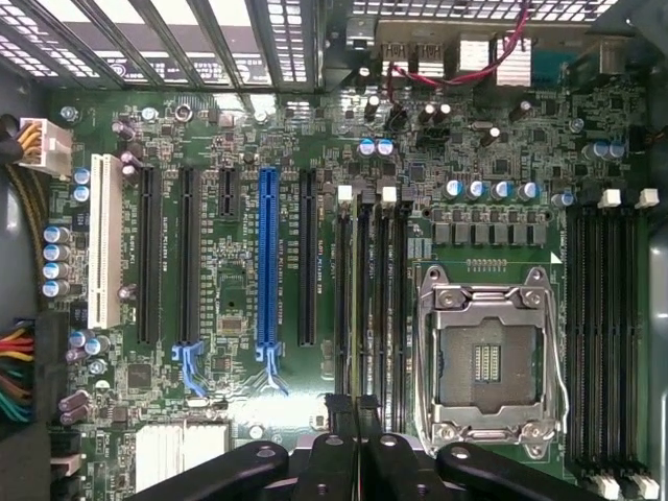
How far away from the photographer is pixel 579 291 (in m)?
0.22

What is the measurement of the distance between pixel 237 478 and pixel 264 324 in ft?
0.42

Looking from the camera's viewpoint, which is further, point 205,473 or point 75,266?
point 75,266

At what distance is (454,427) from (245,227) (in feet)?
0.50

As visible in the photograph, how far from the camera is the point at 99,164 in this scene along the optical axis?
0.658ft

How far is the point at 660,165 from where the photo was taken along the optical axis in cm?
21.8

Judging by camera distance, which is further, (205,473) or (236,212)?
(236,212)

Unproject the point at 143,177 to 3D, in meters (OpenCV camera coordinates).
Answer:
(-0.097, -0.040, 0.209)

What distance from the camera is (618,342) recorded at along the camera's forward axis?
0.22 meters

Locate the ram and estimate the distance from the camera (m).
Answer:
(355, 303), 0.214 m

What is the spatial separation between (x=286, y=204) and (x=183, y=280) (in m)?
0.07

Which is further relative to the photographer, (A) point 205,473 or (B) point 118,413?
(B) point 118,413

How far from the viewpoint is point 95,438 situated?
21.2 cm

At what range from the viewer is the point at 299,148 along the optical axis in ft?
0.72

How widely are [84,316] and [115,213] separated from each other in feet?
0.18

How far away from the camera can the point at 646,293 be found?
8.77 inches

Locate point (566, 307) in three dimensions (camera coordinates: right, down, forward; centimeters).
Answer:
(12.7, 2.8, 22.2)

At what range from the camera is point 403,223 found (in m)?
0.22
